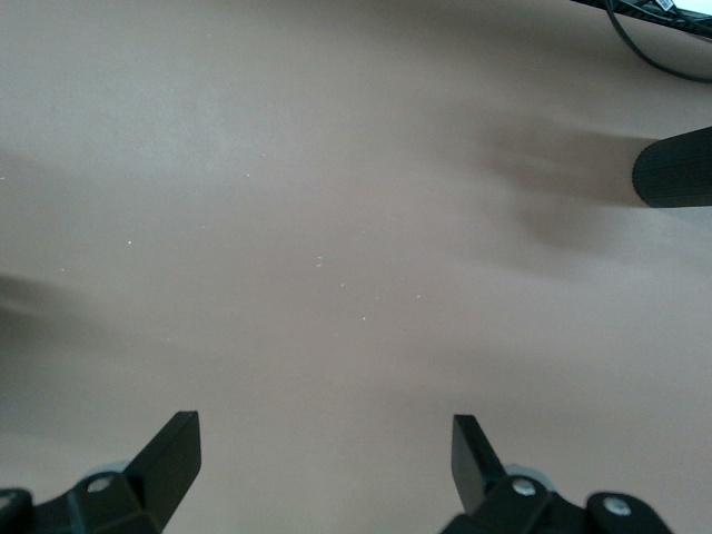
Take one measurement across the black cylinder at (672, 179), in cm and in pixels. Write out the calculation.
Actual size ≈ 8.6 cm
Opposite edges: (672, 138), (672, 206)
Apparent size = 206 - 138 = 68 px
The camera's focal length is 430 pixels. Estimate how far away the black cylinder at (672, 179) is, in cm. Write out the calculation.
Distance = focal length × actual size / apparent size = 430 × 8.6 / 68 = 54.4 cm
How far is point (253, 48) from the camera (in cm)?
57.2
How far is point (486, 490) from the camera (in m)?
0.113
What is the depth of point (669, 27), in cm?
58.3
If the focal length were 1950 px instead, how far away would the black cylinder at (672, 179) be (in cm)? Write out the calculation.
Distance = focal length × actual size / apparent size = 1950 × 8.6 / 68 = 246.6 cm
